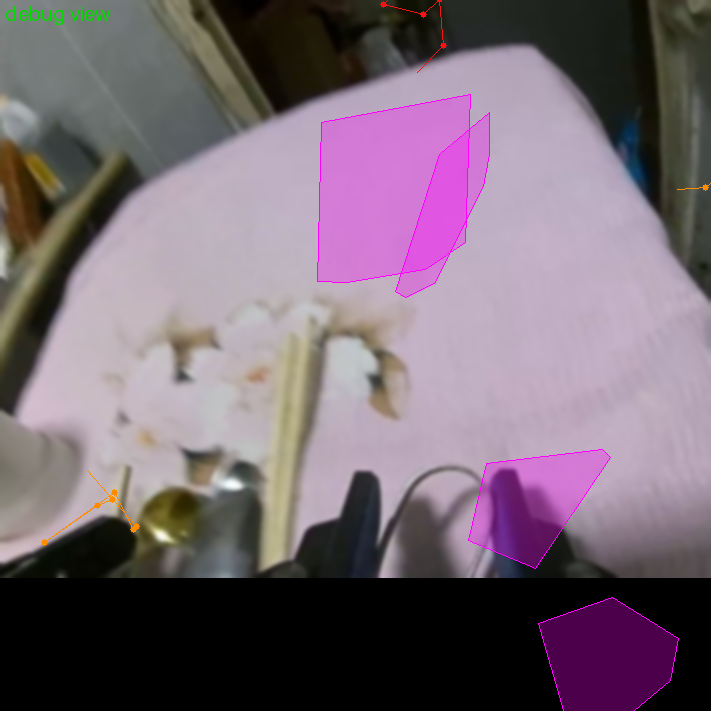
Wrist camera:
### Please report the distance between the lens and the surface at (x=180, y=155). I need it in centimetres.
approx. 77.1 cm

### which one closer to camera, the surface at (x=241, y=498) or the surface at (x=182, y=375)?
the surface at (x=241, y=498)

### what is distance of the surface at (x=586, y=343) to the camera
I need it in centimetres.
approx. 15.2 cm

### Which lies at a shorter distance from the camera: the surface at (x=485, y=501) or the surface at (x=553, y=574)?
the surface at (x=553, y=574)

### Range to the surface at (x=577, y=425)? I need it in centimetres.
approx. 13.2 cm

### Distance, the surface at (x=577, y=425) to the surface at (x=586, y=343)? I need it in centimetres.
approx. 3.4 cm

